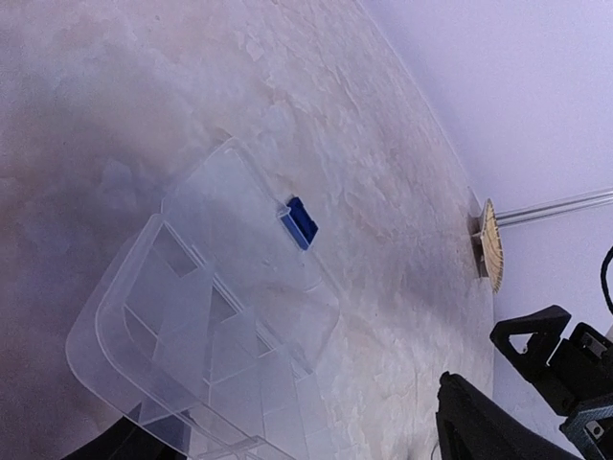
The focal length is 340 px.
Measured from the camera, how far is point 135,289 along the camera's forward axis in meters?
0.11

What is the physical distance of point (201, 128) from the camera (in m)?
0.15

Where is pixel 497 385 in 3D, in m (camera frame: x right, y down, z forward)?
(0.455, 0.372, 0.665)

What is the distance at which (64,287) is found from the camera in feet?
0.30

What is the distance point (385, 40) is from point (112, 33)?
0.41 metres

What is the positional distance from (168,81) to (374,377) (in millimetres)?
231

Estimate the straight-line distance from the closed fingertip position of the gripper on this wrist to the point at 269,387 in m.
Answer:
0.06

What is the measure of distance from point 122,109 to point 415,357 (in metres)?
0.30

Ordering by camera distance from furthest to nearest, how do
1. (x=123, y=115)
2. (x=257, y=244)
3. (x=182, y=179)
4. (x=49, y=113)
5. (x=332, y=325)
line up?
(x=332, y=325) > (x=257, y=244) > (x=182, y=179) > (x=123, y=115) > (x=49, y=113)

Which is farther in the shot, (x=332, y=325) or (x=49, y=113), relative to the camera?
(x=332, y=325)

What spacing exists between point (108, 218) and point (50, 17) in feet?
0.31

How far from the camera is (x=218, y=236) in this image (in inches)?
5.95

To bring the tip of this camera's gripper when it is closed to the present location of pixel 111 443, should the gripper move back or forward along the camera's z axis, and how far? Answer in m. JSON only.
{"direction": "back", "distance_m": 0.038}

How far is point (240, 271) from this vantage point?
0.16 m

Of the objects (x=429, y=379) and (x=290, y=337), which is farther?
(x=429, y=379)

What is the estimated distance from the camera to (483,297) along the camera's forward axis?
0.60 metres

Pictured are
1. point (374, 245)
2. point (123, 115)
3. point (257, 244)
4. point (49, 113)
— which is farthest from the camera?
point (374, 245)

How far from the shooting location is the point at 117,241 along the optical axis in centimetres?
11.2

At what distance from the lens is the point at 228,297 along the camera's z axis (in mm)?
148

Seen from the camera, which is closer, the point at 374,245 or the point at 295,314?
the point at 295,314

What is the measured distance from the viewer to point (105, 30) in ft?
0.38

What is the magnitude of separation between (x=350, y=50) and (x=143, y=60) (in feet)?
0.80

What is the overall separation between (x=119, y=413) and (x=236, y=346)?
0.195 feet

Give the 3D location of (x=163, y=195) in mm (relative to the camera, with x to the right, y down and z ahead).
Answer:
(-60, -14, 132)

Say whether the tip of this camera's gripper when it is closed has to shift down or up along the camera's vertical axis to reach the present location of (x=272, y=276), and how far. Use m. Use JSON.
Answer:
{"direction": "up", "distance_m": 0.027}

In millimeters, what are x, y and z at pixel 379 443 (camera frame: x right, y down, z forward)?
(56, 164, 222)

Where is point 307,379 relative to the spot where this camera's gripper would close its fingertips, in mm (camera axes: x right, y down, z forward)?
(-1, 32, 83)
